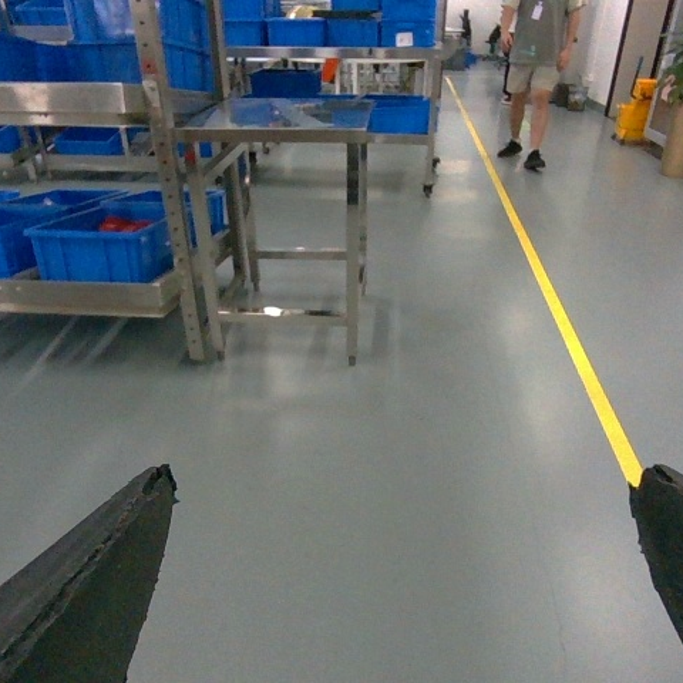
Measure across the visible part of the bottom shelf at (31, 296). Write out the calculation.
Actual size ≈ 11.9 cm
Endpoints: (31, 273), (31, 312)
Size in pixels = 312 - 273 = 39 px
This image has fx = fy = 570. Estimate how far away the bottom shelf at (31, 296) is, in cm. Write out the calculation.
Distance from the camera = focal length · actual size / size in pixels = 570 · 11.9 / 39 = 173.9 cm
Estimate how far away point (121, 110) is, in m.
1.427
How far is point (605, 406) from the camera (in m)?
1.774
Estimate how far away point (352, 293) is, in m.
1.824
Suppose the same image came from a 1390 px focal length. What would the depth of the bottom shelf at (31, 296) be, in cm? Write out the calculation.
Distance from the camera = focal length · actual size / size in pixels = 1390 · 11.9 / 39 = 424.1 cm
